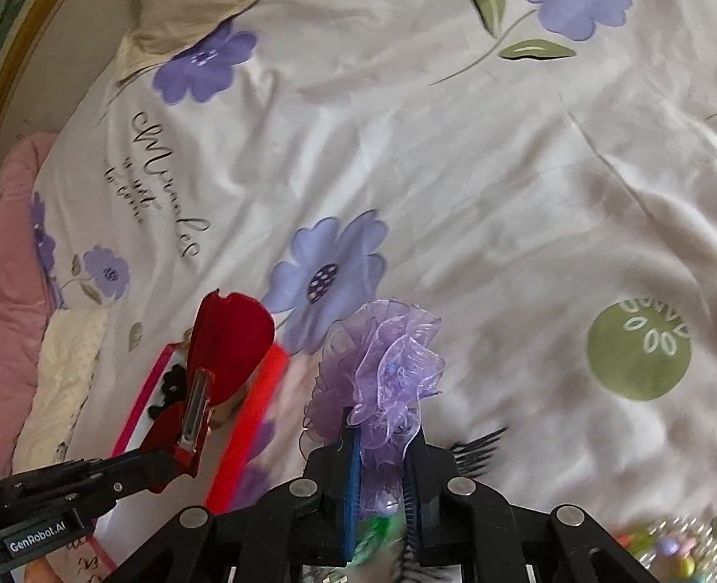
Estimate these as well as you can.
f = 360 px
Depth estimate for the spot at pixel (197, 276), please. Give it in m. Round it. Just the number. 0.50
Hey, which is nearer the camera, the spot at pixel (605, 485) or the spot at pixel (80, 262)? spot at pixel (605, 485)
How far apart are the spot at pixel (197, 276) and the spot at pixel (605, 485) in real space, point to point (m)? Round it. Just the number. 0.53
